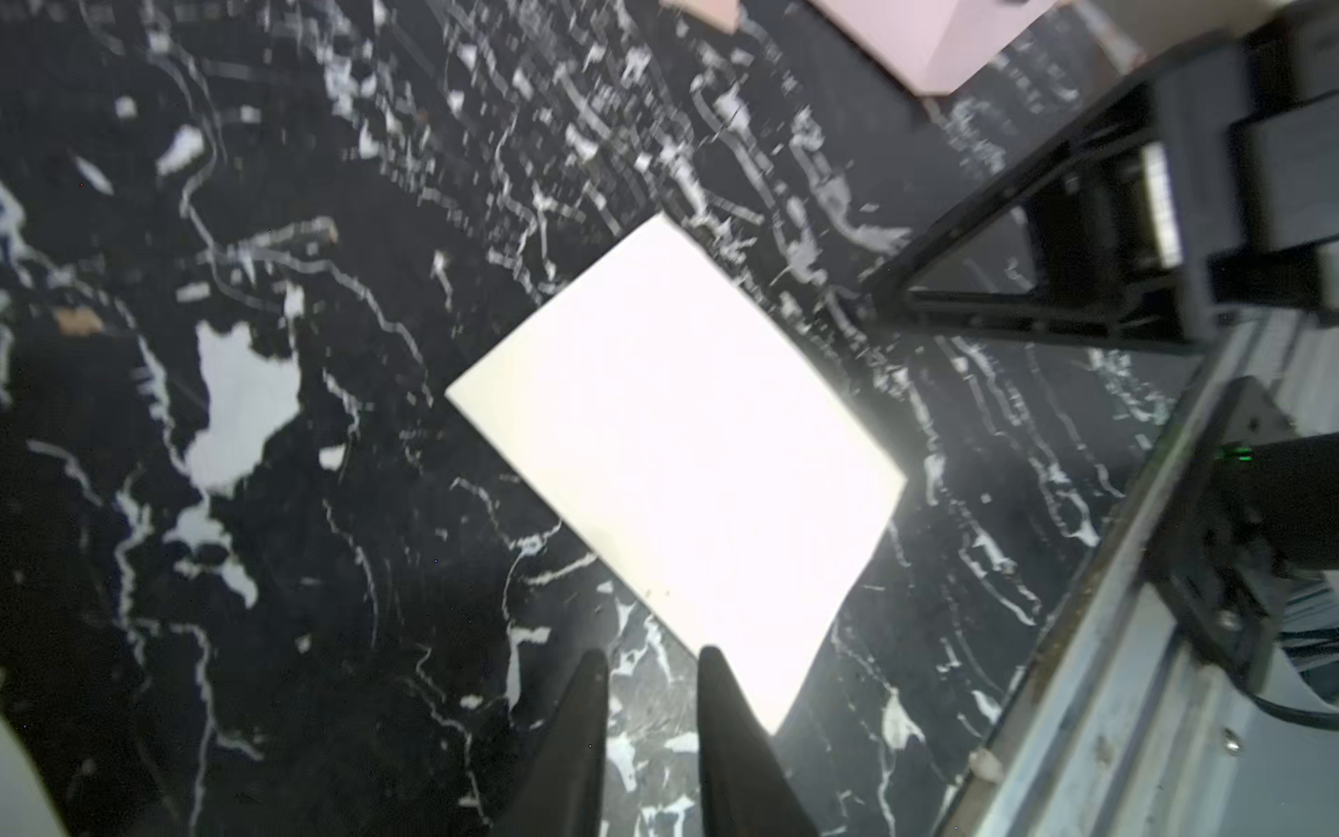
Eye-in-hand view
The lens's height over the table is 0.15m.
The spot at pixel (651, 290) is 0.00m above the table.
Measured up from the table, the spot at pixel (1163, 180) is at 0.10m.
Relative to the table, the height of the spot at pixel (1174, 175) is 0.11m.
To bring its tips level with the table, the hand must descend 0.05m.
